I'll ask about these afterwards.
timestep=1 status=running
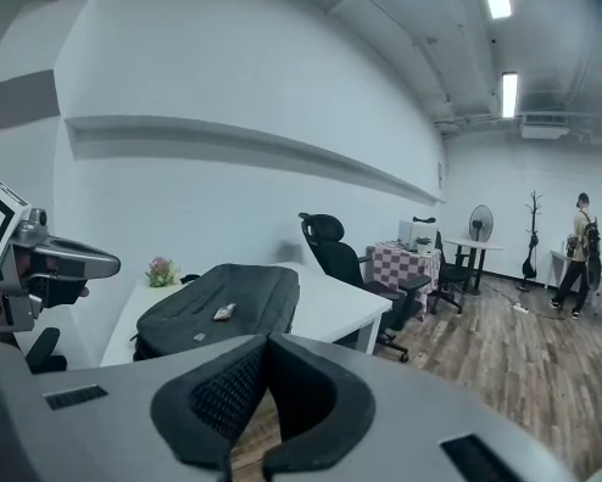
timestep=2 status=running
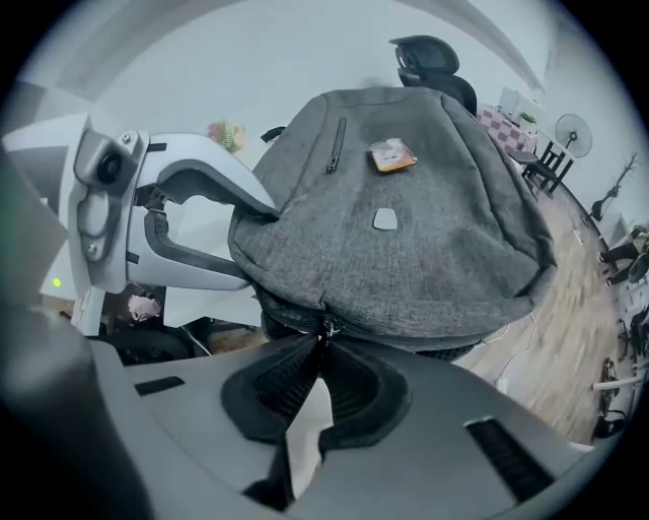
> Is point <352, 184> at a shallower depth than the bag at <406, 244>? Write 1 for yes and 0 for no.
0
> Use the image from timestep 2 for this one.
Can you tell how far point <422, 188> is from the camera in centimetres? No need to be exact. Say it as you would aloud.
Thirteen centimetres
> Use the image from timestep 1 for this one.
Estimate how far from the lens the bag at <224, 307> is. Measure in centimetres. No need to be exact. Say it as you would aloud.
Forty-two centimetres
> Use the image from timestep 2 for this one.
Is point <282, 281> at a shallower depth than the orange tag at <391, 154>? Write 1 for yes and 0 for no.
1
